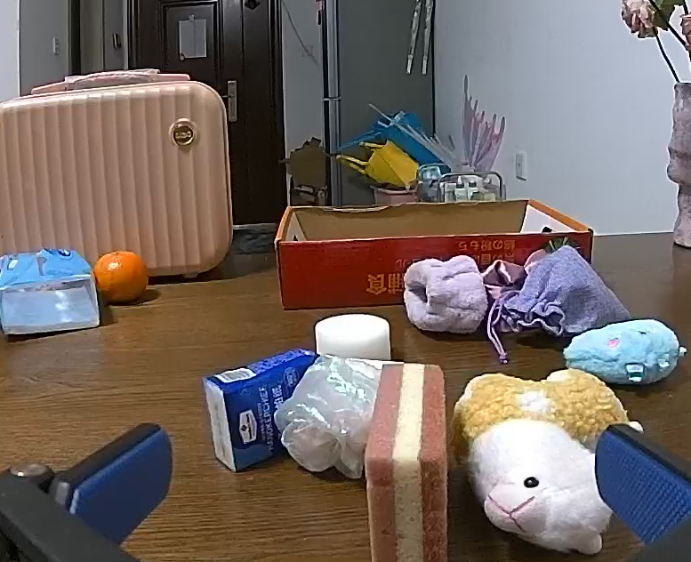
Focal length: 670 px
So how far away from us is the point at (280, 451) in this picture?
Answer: 39.6 cm
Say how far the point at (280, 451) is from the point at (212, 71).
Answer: 480.0 cm
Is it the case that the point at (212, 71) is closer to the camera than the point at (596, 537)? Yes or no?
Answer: No
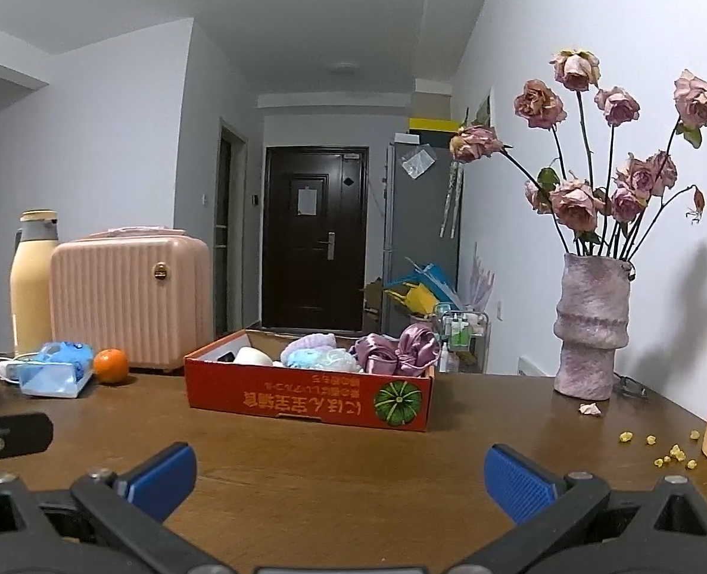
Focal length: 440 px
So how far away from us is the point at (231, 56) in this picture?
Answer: 352.8 cm
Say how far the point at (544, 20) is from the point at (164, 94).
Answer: 250.8 cm
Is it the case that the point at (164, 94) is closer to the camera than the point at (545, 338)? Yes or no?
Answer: No
